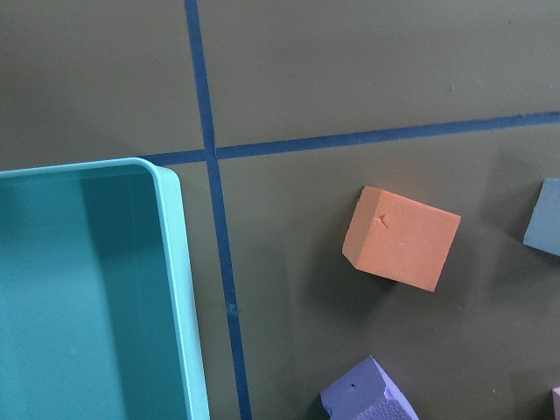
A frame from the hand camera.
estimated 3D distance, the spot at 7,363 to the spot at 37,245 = 10.9 cm
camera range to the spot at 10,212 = 33.4 cm
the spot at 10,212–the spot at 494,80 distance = 41.9 cm
